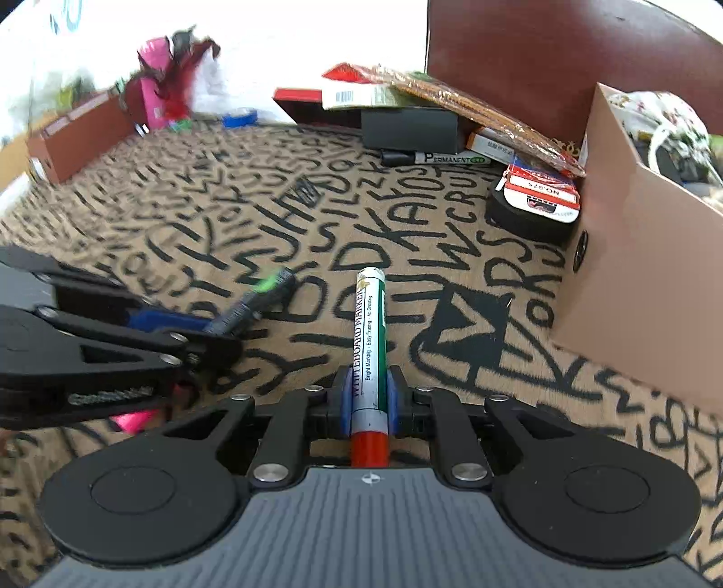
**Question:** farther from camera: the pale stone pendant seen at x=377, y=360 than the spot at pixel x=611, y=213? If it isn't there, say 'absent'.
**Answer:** absent

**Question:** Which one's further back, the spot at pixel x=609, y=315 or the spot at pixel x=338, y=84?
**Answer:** The spot at pixel x=338, y=84.

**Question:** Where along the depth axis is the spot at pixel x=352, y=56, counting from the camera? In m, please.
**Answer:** 0.373 m.

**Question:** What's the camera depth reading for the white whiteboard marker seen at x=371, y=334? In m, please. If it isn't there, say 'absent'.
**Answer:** 0.146 m.

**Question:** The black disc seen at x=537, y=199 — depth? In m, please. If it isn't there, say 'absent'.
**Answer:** 0.213 m.

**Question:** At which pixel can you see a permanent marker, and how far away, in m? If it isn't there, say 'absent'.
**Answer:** x=447, y=158, 0.330 m

